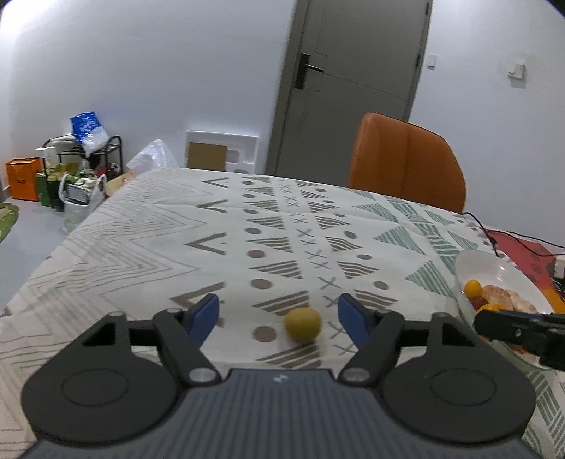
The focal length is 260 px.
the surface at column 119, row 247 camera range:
23.3 cm
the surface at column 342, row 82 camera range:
138.5 cm
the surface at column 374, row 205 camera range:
43.6 cm
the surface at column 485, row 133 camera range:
87.5 cm
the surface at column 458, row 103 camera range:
103.4 cm
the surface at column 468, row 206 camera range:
102.4 cm
